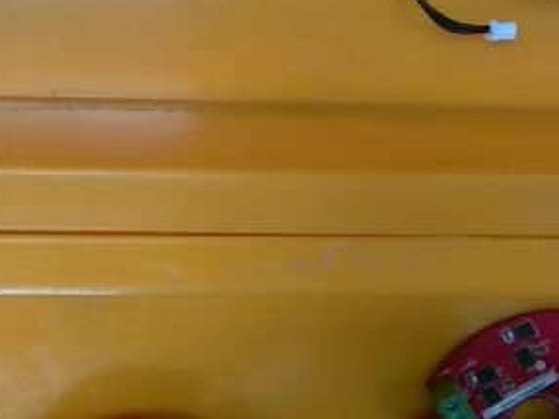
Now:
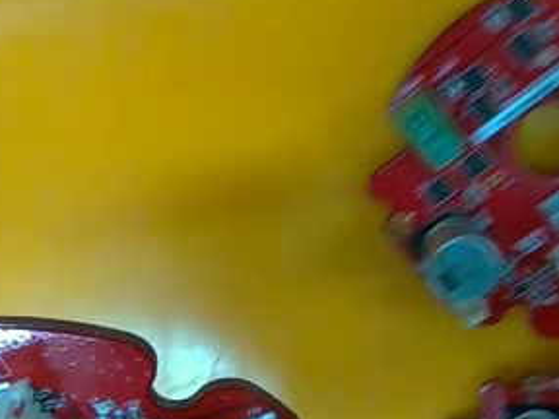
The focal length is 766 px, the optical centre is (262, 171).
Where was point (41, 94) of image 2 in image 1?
[175, 344]
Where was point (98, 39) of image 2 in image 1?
[226, 312]
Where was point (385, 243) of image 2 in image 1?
out of view
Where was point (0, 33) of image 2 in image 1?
[156, 299]
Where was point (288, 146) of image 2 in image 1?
[347, 403]
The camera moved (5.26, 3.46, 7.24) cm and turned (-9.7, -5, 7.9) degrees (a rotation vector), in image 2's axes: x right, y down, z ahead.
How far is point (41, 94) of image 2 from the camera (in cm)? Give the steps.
Same point in image 1: (175, 344)
Lens distortion: small
Without the rotation = (175, 344) rotated by (9.7, 5, -7.9) degrees = (258, 217)
Disparity in x = 258 - 41 = 217 px
Pixels from centre = 258 - 262 = -4 px
Depth = (focal length * move right - pixels from centre * move ahead) / disparity = (766 * 5.26 - (-4) * 7.24) / 217 = (4029.16 - (-28.96)) / 217 = 4058.12 / 217 = 18.7 cm
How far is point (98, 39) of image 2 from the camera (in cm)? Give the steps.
Same point in image 1: (226, 312)
Lens distortion: small
Without the rotation = (226, 312) rotated by (9.7, 5, -7.9) degrees = (303, 180)
Disparity in x = 303 - 98 = 205 px
Pixels from centre = 303 - 262 = 41 px
Depth = (focal length * move right - pixels from centre * move ahead) / disparity = (766 * 5.26 - 41 * 7.24) / 205 = (4029.16 - 296.84) / 205 = 3732.32 / 205 = 18.2 cm
